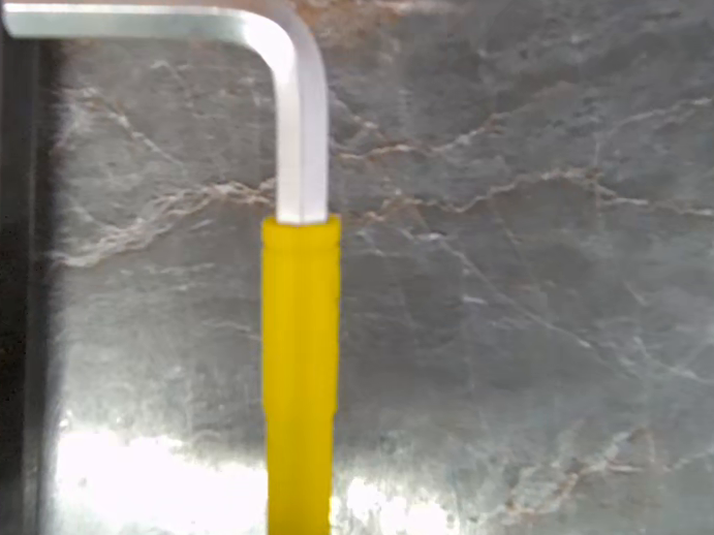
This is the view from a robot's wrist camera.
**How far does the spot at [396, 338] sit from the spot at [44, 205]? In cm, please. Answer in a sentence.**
It comes to 6.8 cm.

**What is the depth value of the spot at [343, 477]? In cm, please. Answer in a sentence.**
The depth is 13.7 cm.

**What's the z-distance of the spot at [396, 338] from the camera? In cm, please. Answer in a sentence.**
The camera is 13.2 cm from the spot at [396, 338].

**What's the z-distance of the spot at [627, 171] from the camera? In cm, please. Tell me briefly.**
About 13.0 cm.

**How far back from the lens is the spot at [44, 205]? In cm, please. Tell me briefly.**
Roughly 12.1 cm.

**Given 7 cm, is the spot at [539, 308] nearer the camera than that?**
no

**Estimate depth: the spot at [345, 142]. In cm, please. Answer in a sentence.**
I'd estimate 12.4 cm.

